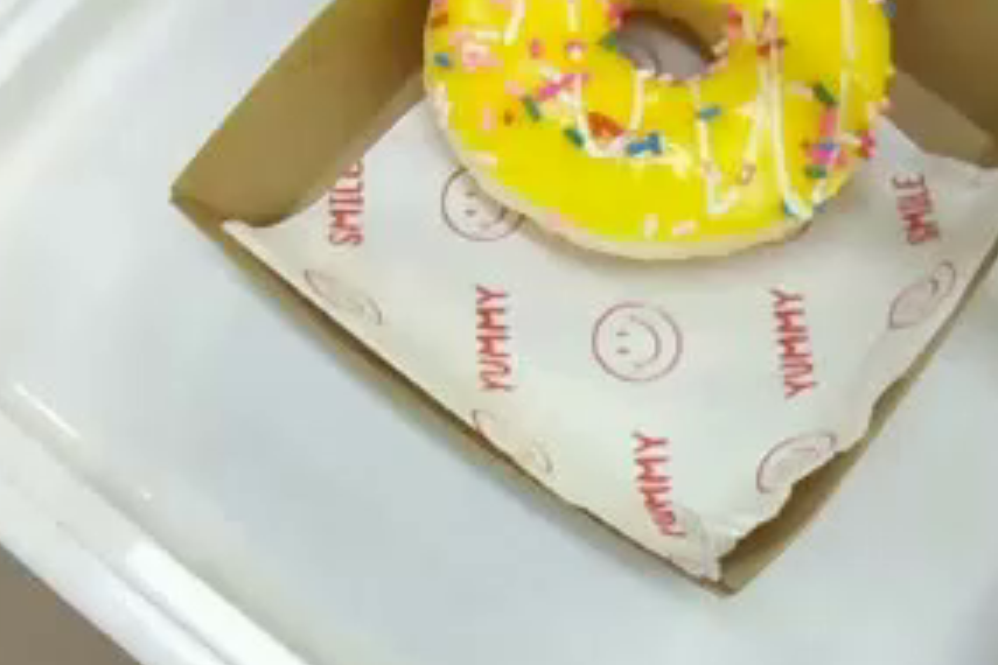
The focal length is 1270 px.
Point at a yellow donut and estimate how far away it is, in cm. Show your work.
Position in the image: (628, 159)
Edges: (432, 2), (884, 99)
Size in pixels = √((884 − 432)² + (99 − 2)²) = 462 px
True size ≈ 9.0 cm
Depth = focal length × true size / size in pixels = 1270 × 9.0 / 462 = 24.7 cm
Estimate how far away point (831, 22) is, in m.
0.235
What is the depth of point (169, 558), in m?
0.220
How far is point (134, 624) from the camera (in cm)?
21.4
